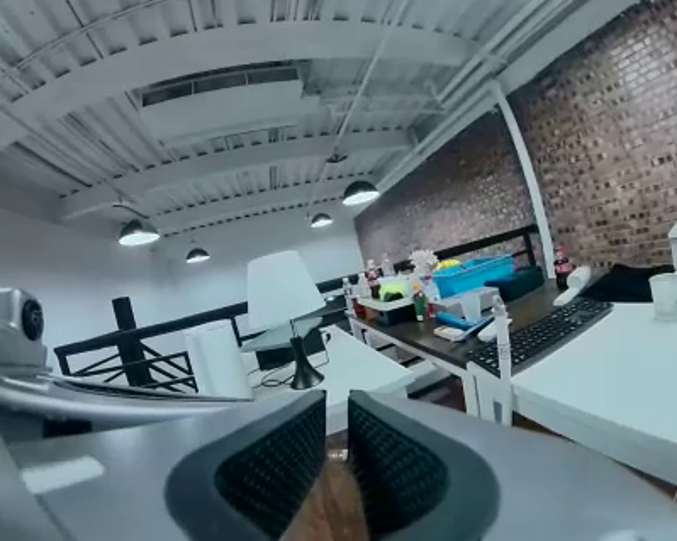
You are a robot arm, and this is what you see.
Query: What's the camera depth reading for the point at (469, 105) (feet)?
Result: 8.0 feet
Query: Which is closest to the camera between the point at (508, 401) and the point at (194, 304)?
Result: the point at (508, 401)
Query: If I'm looking through this camera, how far away is the point at (559, 275) (feet)?
Result: 2.6 feet
Query: Let me know the depth of the point at (328, 248). (in feet)
Result: 17.6 feet
